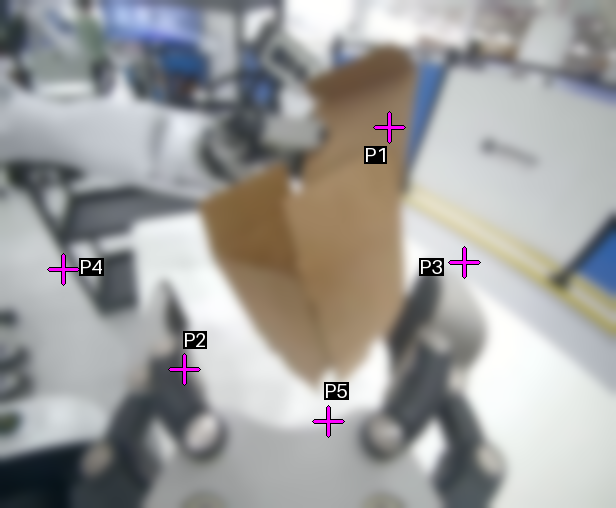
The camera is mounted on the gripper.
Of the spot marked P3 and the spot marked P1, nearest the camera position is the spot marked P1.
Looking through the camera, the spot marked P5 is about 296mm away.
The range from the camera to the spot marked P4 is 1153mm.
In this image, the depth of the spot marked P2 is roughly 76mm.
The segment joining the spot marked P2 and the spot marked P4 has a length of 1600mm.
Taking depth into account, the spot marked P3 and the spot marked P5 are 1686mm apart.
